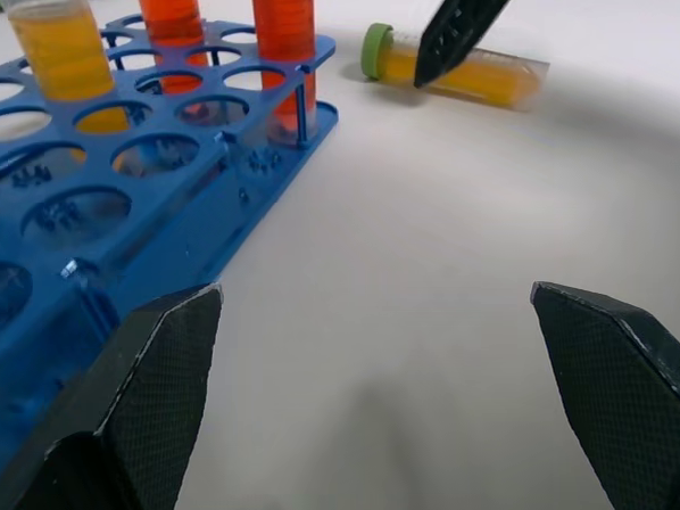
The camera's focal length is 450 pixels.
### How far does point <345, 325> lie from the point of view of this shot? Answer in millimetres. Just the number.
152

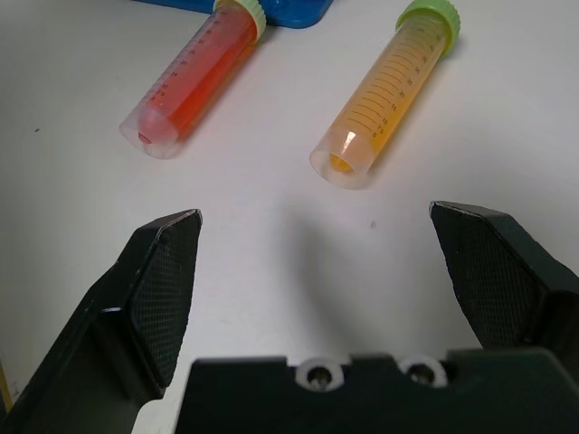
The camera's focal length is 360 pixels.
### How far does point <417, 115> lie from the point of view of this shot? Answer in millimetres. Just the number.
174

